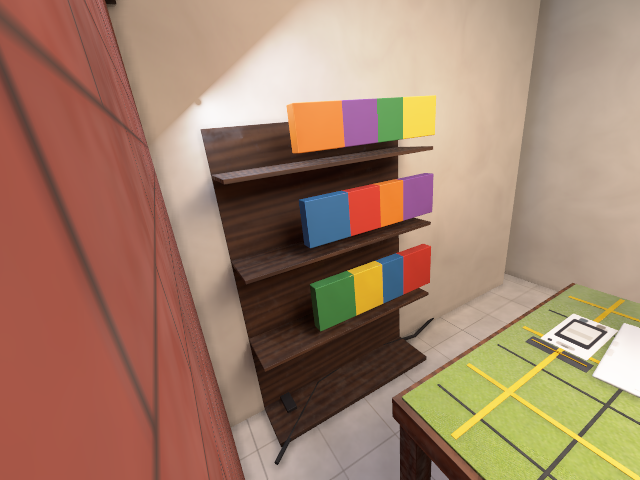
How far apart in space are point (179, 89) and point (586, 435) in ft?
5.34

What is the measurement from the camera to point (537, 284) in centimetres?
261.5

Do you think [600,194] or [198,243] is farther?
[600,194]

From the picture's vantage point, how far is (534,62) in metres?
2.22

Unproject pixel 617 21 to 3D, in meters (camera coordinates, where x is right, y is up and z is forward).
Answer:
(1.868, 1.372, 1.801)

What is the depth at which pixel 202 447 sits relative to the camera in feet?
0.42

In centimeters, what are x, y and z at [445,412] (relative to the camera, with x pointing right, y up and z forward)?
(34.6, -47.5, 79.0)

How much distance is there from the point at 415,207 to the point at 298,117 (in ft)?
2.54

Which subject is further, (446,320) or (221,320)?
(446,320)

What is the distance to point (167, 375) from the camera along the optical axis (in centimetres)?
9.3

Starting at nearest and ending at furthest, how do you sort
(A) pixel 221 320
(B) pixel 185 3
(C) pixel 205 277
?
(B) pixel 185 3 → (C) pixel 205 277 → (A) pixel 221 320

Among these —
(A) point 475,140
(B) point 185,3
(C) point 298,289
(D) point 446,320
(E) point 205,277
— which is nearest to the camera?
(B) point 185,3

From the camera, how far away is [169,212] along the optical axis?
118.1cm

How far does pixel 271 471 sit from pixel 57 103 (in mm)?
1745

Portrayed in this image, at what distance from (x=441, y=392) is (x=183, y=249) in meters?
1.11

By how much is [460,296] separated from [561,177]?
1215mm

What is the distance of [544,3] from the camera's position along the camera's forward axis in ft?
6.83

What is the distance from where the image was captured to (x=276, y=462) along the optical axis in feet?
4.53

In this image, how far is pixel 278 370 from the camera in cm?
165.1

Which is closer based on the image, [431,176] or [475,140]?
[431,176]

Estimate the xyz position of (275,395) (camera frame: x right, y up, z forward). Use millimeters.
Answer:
(-262, -915, 1688)

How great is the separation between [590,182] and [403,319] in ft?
5.60

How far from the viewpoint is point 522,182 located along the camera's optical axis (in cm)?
251.0
